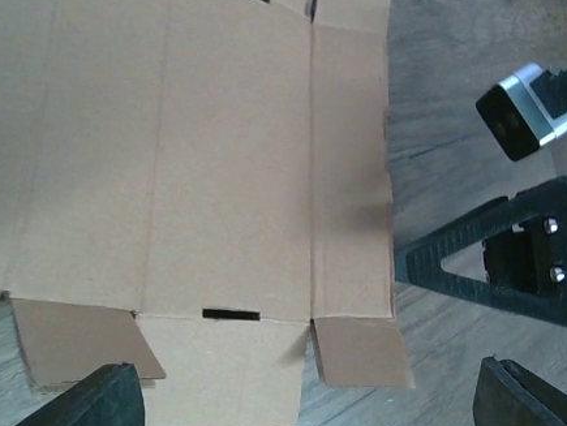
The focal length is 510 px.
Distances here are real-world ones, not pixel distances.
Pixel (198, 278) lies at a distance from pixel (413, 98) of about 201 millimetres.
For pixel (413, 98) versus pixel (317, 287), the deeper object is pixel (413, 98).
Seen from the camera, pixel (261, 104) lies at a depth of 275 millimetres.
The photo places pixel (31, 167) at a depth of 207 millimetres.
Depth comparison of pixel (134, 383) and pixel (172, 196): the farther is pixel (172, 196).
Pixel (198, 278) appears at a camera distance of 237 millimetres.
